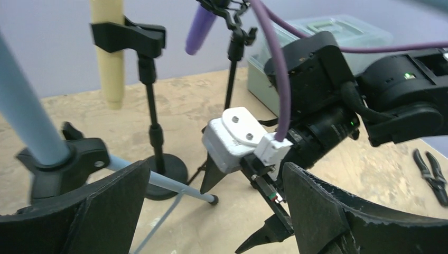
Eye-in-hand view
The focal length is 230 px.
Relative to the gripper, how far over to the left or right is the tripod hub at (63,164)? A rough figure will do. left by 11 cm
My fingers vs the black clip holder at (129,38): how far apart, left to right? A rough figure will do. left by 11 cm
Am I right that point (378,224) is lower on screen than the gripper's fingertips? yes
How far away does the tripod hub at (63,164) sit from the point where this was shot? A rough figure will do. 16 cm
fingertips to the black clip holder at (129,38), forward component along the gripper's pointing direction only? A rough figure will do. 18 cm
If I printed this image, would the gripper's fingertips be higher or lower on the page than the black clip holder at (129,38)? lower
